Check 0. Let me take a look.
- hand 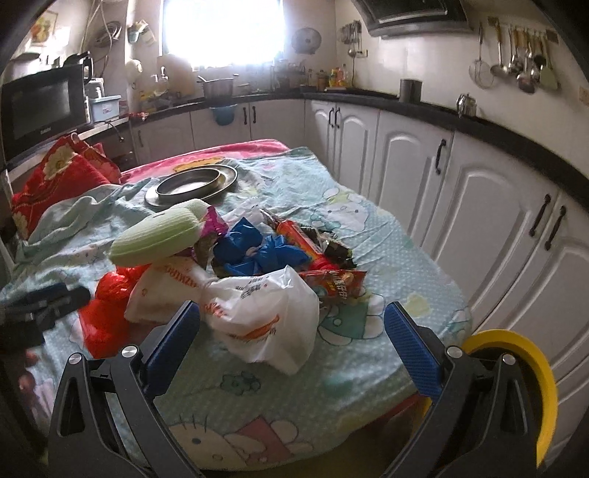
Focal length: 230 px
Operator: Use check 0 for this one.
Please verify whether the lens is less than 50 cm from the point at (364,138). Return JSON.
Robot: {"result": false}
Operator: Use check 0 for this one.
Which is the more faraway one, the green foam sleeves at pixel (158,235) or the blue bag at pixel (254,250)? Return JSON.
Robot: {"result": "blue bag"}
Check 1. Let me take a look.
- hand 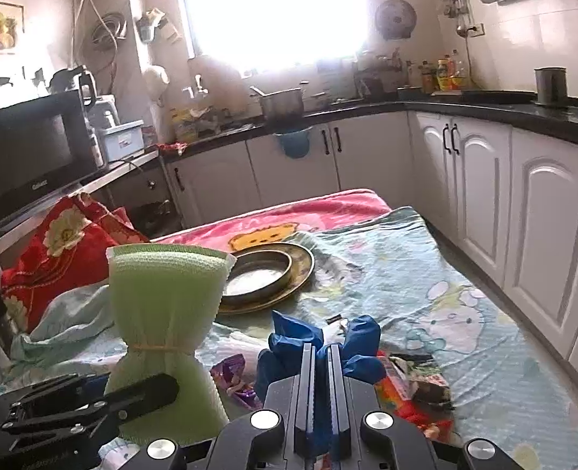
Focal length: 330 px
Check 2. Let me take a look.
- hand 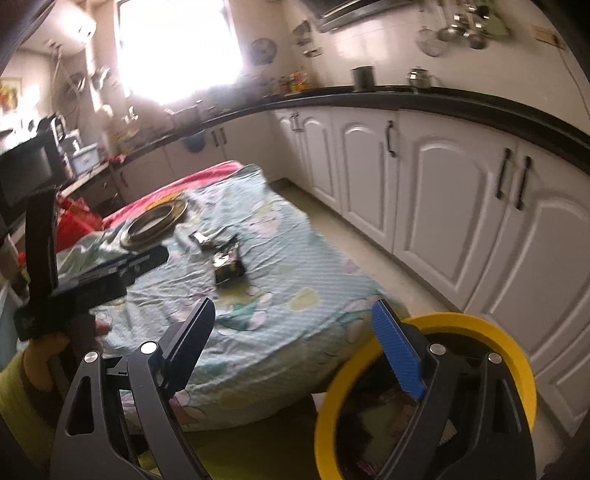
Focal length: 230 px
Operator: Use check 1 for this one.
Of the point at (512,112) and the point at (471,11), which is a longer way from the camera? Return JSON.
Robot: {"result": "point at (471,11)"}
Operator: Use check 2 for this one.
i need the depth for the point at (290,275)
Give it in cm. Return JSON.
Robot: {"result_cm": 28}
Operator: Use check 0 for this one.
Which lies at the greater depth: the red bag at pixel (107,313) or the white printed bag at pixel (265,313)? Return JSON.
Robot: {"result": "red bag"}
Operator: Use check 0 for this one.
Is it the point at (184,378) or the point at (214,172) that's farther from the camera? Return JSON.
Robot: {"result": "point at (214,172)"}
